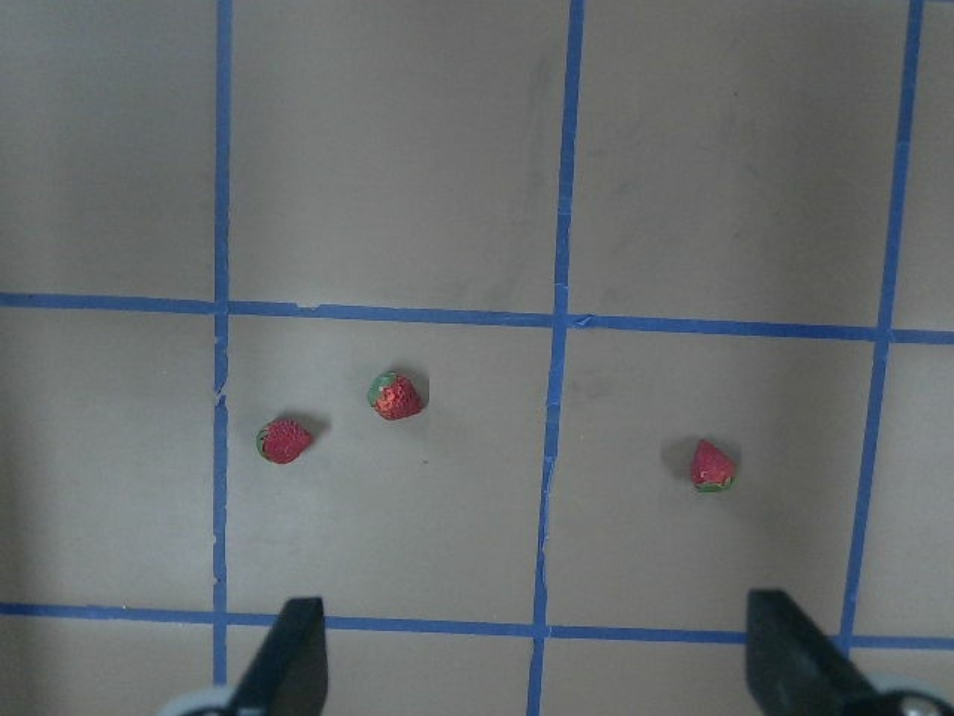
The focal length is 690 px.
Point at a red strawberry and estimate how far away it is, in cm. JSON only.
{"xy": [713, 470], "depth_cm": 48.5}
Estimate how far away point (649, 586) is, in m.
0.521
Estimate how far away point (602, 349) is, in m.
0.501
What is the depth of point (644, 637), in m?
0.526
